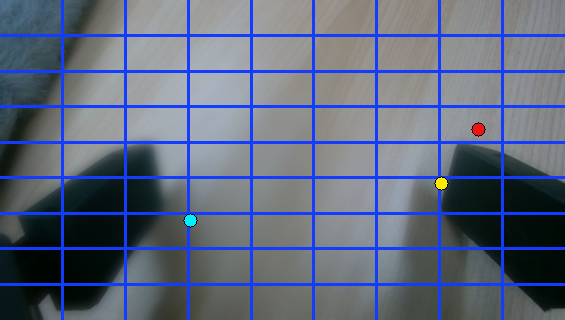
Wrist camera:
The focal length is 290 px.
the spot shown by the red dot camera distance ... 0.11 m.
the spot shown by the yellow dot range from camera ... 0.10 m.
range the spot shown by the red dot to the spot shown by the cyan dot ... 0.11 m.
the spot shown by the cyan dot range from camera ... 0.09 m.
